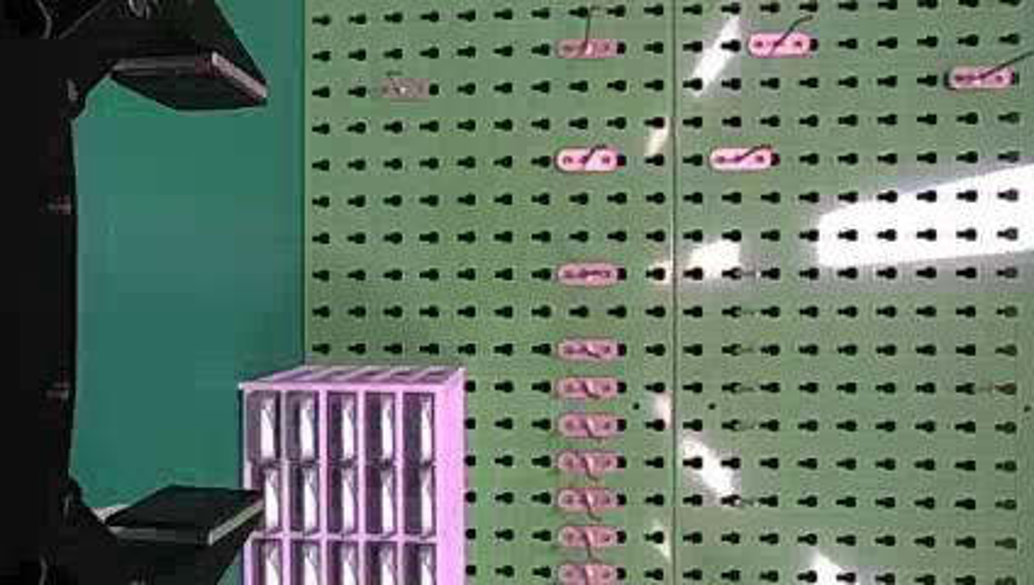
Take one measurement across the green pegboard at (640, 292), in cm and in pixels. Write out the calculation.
Physical size ≈ 92.9 cm
Endpoints: (308, 292), (1020, 292)
Size in the image = 1020 − 308 = 712 px
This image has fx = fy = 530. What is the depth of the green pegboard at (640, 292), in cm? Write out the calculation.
Distance = focal length × physical size / size in the image = 530 × 92.9 / 712 = 69.2 cm
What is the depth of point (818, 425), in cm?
68.4
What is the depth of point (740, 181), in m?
0.685
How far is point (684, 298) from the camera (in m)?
0.690
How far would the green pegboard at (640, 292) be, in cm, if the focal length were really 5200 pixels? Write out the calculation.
Distance = focal length × physical size / size in the image = 5200 × 92.9 / 712 = 678.5 cm
